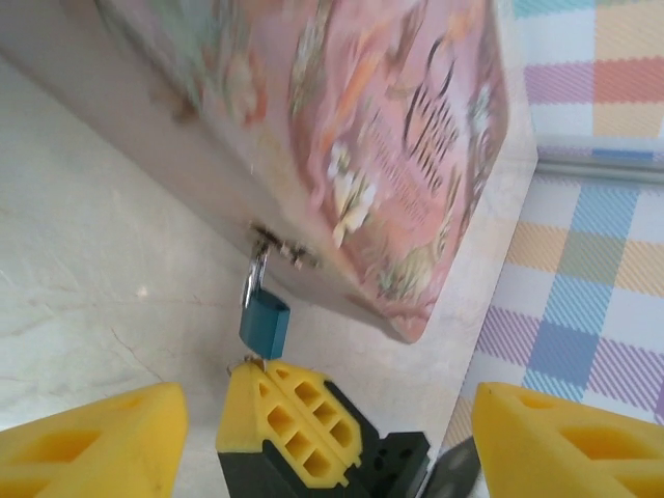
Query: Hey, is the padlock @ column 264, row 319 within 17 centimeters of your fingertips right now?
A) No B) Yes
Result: B)
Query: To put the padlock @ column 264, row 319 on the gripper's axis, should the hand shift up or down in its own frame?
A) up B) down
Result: B)
